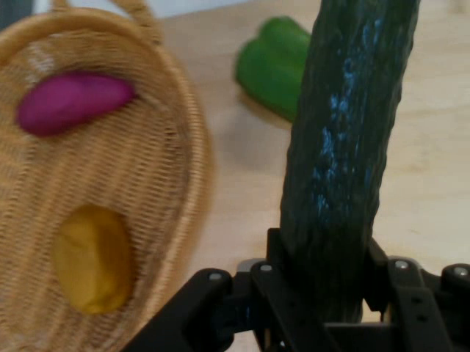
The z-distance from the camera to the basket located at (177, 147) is 40 centimetres.
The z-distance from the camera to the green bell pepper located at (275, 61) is 32 centimetres.
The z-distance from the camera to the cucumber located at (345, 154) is 14 centimetres.
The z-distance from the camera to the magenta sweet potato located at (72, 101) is 39 centimetres.
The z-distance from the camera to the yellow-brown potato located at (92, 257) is 37 centimetres.
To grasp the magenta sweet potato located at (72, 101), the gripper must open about 5 centimetres.
